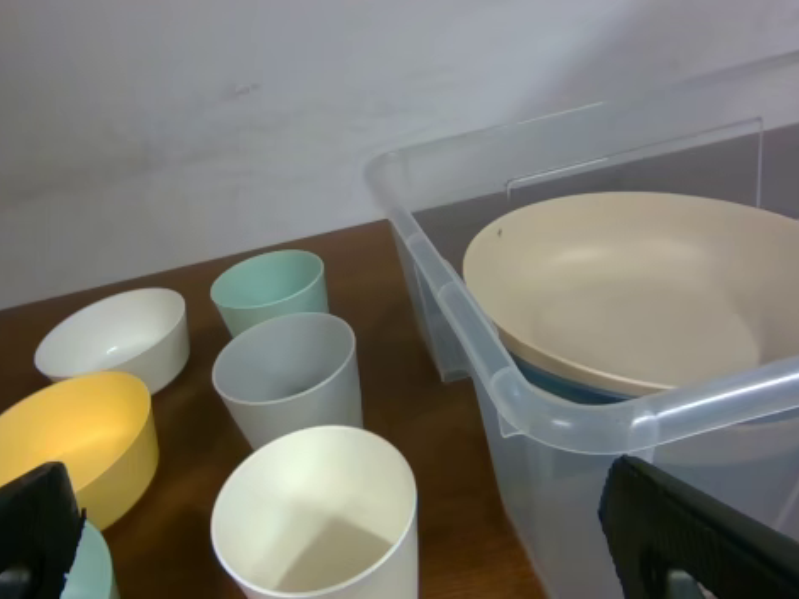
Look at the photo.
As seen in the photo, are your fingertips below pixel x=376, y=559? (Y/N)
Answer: N
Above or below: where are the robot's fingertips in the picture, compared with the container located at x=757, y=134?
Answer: below
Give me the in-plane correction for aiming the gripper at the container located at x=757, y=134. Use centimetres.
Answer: 29.5cm to the right; 0.3cm up
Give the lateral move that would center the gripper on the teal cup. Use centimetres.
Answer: 5.5cm to the left
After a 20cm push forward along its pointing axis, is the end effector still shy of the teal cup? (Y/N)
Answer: Y
